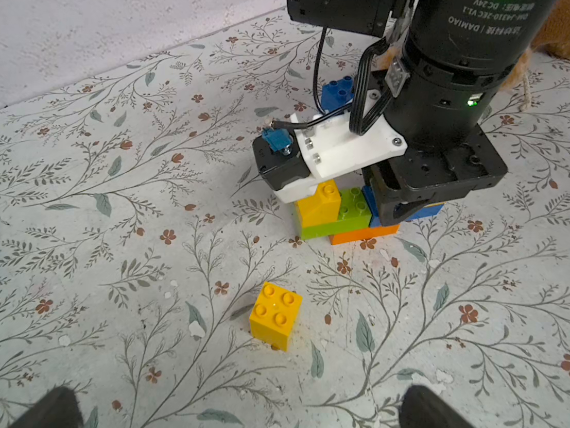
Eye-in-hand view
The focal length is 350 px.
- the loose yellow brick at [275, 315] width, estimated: 33 mm
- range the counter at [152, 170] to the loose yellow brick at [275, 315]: 225 mm
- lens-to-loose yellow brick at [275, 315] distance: 261 mm
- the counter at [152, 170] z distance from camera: 403 mm
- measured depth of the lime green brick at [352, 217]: 270 mm
